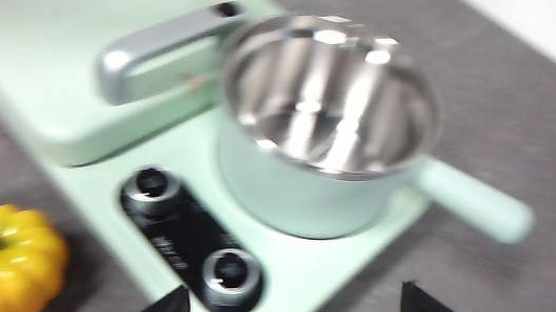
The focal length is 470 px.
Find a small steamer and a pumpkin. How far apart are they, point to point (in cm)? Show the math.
Small steamer: pixel (323, 135), depth ≈ 38.7 cm
Pumpkin: pixel (3, 262), depth ≈ 30.3 cm
Difference across the image ≈ 22.8 cm
Depth difference = 38.7 − 30.3 = 8.4 cm
Total distance = √(difference across the image² + depth difference²) = √(22.8² + 8.4²) = 24.3 cm
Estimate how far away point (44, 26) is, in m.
0.379
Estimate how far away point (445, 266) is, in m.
0.434
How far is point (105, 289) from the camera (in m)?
0.358
